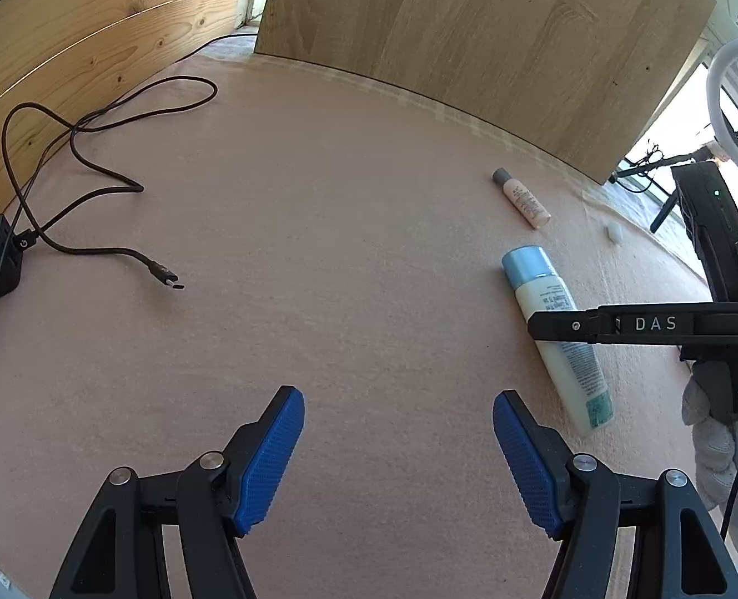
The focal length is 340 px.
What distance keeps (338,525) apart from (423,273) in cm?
17.6

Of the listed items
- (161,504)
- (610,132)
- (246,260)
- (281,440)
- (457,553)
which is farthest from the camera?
(610,132)

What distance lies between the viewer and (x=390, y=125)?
1.136ft

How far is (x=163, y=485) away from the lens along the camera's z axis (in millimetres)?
68

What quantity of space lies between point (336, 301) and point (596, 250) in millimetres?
315

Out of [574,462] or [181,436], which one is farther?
[181,436]

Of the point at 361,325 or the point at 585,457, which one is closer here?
the point at 585,457

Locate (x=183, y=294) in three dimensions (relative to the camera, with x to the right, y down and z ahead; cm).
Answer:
(-11.5, -0.3, 19.0)

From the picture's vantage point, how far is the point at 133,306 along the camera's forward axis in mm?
177

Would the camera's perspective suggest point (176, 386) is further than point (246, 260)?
No

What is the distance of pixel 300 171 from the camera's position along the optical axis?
270mm

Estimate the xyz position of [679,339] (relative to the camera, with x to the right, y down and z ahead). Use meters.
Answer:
(0.179, 0.024, 0.137)

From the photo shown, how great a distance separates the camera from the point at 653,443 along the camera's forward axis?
218mm

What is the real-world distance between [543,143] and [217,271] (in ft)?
1.573

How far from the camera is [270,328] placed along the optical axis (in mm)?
196

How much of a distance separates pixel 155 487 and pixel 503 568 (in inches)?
7.66

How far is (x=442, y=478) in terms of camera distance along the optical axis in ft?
0.569

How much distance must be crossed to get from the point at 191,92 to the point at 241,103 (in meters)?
0.073

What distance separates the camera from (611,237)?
36.2 centimetres

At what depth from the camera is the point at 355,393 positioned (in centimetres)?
18.9

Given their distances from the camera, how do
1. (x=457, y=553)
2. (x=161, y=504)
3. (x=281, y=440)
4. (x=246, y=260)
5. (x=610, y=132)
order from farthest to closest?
(x=610, y=132) > (x=246, y=260) > (x=457, y=553) > (x=281, y=440) > (x=161, y=504)

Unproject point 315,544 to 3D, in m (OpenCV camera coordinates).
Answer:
(-0.030, 0.124, 0.140)

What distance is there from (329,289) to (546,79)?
42.5 centimetres
